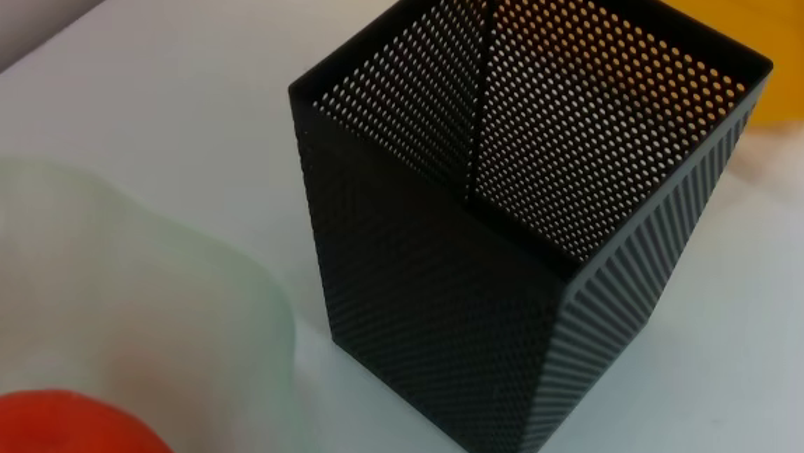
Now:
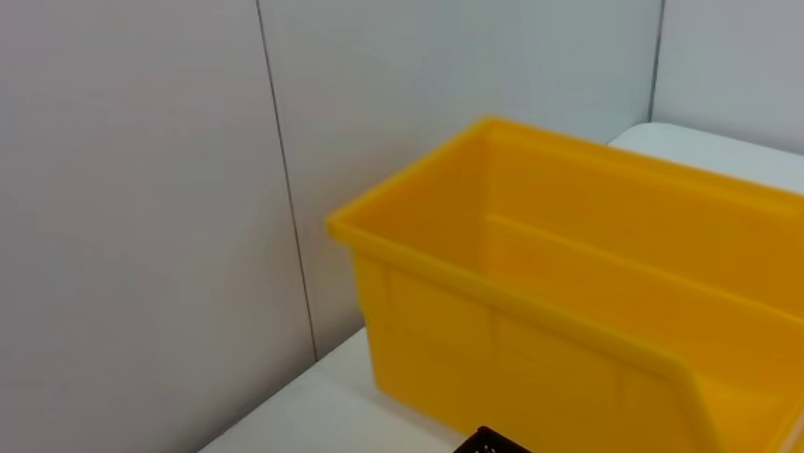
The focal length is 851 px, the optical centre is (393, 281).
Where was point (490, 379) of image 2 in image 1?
out of view
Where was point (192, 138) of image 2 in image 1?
out of view
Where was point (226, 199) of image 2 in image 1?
out of view
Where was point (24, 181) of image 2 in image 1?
out of view
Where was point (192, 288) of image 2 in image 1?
out of view
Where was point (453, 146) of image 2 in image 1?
out of view
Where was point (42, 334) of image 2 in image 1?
out of view
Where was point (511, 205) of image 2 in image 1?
out of view
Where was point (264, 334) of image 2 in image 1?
out of view
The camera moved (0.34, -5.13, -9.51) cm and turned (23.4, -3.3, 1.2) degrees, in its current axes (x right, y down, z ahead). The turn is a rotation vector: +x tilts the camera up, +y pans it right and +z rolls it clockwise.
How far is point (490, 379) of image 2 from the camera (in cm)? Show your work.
In image 1: out of view, so can't triangulate
Depth ≈ 40.7 cm
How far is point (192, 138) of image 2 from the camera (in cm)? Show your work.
In image 1: out of view, so can't triangulate
Depth ≈ 40.4 cm
